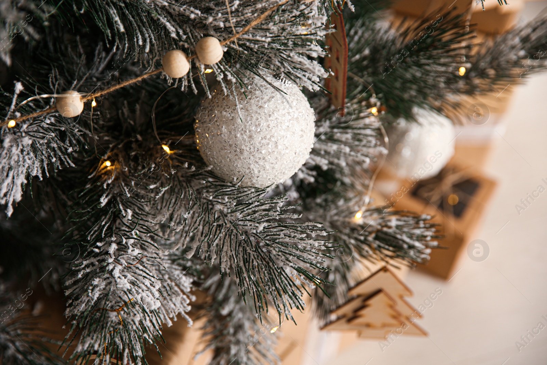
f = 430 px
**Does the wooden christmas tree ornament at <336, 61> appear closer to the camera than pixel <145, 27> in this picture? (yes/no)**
No

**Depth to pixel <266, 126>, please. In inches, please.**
I'd say 10.0 in.

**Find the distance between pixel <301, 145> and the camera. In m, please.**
That's 0.266 m.

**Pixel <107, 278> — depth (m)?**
0.256 m.

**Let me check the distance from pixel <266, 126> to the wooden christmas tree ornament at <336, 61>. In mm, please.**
It comes to 86 mm.

